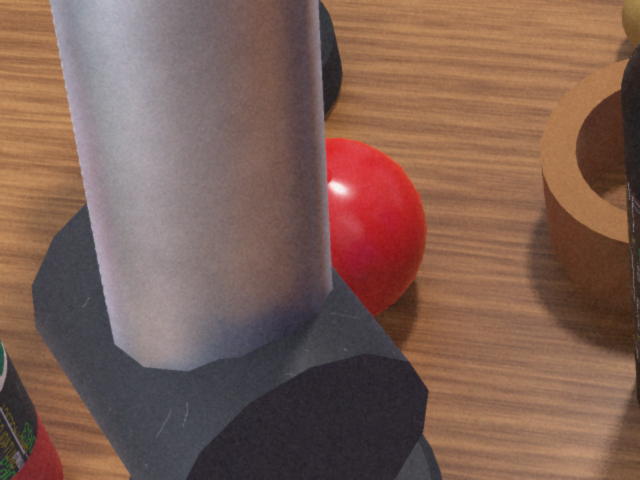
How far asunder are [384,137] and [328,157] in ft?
0.34

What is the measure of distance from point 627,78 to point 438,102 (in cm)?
26.7

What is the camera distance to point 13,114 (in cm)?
95.3

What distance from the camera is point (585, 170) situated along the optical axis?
854 millimetres

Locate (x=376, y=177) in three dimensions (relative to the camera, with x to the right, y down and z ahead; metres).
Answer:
(0.023, -0.026, 0.804)

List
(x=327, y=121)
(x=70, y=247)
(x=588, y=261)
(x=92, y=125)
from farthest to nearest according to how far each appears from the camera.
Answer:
(x=327, y=121), (x=588, y=261), (x=70, y=247), (x=92, y=125)

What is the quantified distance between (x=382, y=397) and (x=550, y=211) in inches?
8.33

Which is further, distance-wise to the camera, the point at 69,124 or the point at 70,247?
the point at 69,124

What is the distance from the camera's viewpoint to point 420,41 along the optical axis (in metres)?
0.94

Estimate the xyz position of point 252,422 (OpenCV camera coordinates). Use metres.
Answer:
(-0.021, 0.057, 0.611)

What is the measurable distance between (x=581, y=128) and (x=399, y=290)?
0.345ft

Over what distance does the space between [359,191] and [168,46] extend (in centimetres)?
28.9

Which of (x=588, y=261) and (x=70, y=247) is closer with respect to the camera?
(x=70, y=247)

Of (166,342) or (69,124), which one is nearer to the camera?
(166,342)

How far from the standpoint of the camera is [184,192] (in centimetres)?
55.7

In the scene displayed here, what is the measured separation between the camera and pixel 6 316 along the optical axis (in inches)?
34.55

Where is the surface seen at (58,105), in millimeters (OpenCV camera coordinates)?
(-128, -66, 952)

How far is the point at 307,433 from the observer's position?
0.63m

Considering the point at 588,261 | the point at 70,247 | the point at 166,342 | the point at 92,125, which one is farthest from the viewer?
the point at 588,261

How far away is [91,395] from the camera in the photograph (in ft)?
2.16

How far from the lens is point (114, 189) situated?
567 millimetres

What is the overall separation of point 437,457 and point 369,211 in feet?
0.34

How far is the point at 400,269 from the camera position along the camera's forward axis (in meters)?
0.81
